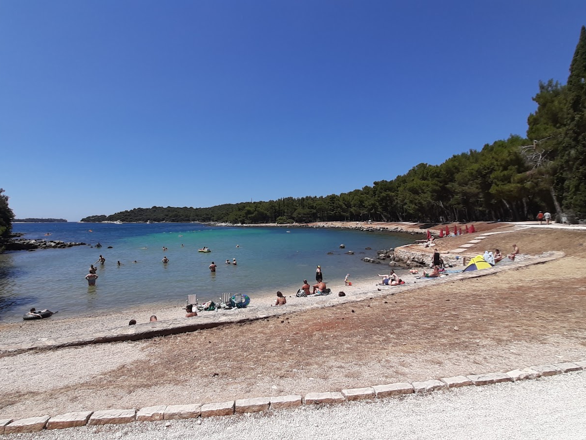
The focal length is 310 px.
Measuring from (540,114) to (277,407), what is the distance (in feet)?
143

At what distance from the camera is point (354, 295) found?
11.3m

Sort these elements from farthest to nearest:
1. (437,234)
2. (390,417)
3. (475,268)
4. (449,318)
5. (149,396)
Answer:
(437,234), (475,268), (449,318), (149,396), (390,417)

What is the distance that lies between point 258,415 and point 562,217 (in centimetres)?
3385

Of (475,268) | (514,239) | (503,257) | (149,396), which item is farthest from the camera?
(514,239)

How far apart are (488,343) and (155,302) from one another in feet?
51.2

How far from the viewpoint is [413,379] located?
4.69 m

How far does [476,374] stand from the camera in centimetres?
473

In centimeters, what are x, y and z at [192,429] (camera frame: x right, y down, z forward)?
(-120, 246, 359)

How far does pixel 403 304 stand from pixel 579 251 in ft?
43.6

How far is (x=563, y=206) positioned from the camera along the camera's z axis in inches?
1121

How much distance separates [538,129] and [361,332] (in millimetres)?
38607

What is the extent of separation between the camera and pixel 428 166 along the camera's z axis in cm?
7453

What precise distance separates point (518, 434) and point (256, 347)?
432 cm

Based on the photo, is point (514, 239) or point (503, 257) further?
point (514, 239)

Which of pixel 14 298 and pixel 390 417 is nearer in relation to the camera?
pixel 390 417

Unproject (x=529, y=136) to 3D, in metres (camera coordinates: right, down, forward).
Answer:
(25.97, -9.29, 37.77)

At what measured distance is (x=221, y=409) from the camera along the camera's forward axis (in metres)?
3.88

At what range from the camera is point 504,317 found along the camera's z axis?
7.59 m

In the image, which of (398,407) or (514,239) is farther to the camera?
(514,239)

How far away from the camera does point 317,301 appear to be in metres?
10.5

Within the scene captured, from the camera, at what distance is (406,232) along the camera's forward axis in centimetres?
6817

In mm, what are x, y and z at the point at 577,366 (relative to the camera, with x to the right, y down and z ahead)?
(3979, 2065, 4858)
